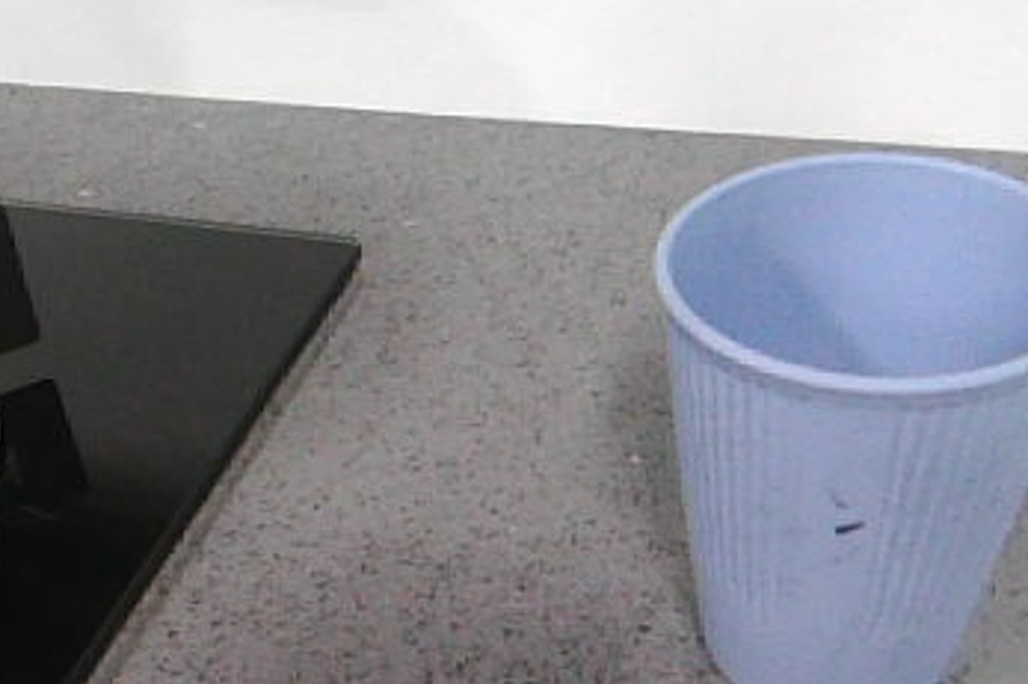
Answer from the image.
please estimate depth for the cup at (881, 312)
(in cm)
Roughly 31.3 cm.
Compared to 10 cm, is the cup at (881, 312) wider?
no
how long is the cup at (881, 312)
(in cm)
Approximately 12.2 cm.
